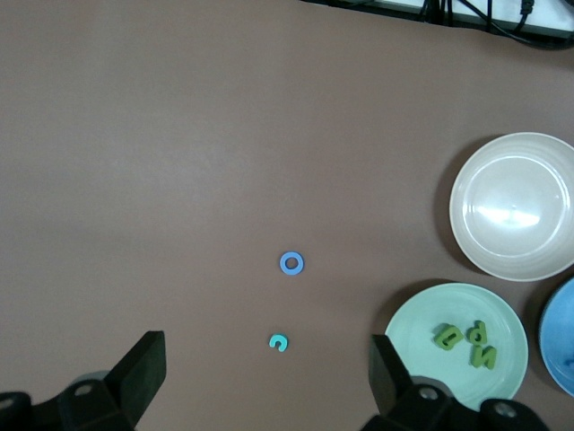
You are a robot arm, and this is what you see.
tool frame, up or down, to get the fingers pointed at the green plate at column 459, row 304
down
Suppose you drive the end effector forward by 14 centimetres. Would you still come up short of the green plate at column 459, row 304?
yes
